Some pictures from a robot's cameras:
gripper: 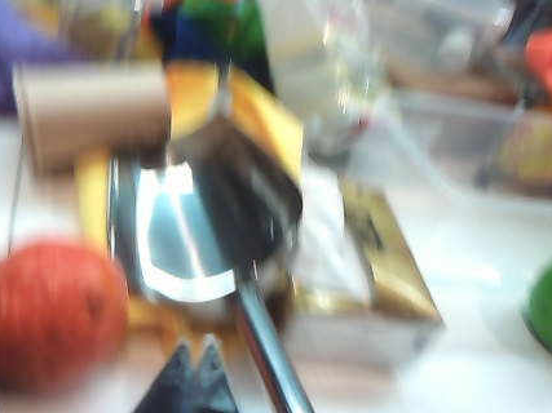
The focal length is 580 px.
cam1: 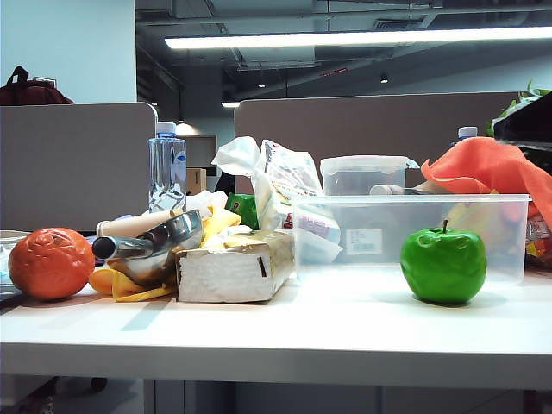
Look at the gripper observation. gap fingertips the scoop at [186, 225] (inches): 10
